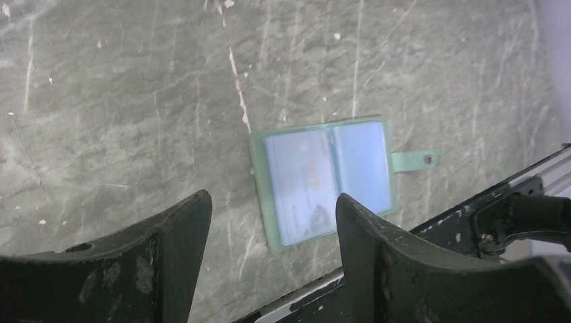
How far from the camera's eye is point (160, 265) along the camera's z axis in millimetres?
89

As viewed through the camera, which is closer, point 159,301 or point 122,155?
point 159,301

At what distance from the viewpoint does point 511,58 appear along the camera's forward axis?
0.458m

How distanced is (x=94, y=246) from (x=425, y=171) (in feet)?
1.146

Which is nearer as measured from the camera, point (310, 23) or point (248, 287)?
point (248, 287)

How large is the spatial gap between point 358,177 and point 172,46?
0.199 m

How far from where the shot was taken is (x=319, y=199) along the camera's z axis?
262 millimetres

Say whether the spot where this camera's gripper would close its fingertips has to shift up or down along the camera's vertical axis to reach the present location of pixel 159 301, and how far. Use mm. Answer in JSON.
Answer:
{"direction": "down", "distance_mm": 25}

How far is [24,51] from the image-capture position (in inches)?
7.00

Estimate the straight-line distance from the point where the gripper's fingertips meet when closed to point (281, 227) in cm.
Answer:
10.1

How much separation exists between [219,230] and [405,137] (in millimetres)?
232

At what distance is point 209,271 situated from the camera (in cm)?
22.6

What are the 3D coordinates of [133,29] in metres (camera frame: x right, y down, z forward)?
(-0.108, -0.096, 0.207)

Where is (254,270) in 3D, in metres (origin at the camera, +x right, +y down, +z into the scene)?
(-0.025, 0.090, 0.243)

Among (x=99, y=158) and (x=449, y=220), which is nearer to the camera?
(x=99, y=158)

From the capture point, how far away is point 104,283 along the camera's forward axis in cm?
6.1

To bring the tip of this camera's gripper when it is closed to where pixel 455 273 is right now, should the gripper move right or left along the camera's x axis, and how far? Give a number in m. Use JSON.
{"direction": "right", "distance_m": 0.033}

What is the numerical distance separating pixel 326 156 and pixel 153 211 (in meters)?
0.151

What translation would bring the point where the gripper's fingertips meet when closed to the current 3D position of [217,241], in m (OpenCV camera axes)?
(-0.047, 0.045, 0.080)

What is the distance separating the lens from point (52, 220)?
181 millimetres

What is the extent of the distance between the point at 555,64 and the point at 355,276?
0.674 m

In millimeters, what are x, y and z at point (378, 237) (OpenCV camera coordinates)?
(29, 22, 88)

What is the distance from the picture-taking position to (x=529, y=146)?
0.473 meters

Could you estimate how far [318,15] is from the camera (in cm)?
28.3

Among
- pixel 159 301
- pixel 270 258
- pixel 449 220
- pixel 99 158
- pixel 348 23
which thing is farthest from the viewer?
pixel 449 220

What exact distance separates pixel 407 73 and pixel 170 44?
262 mm

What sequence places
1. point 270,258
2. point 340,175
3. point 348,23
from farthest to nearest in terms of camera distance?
point 348,23, point 340,175, point 270,258
